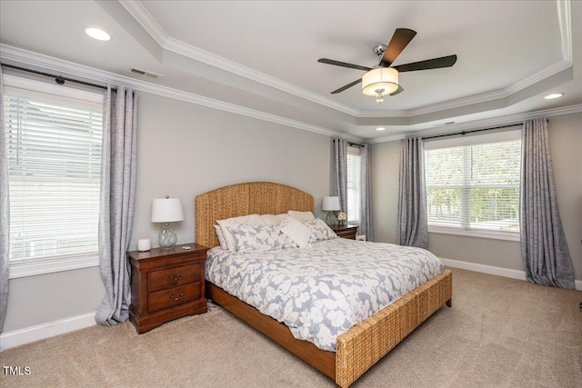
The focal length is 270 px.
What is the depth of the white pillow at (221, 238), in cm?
326.0
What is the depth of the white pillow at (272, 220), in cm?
377.7
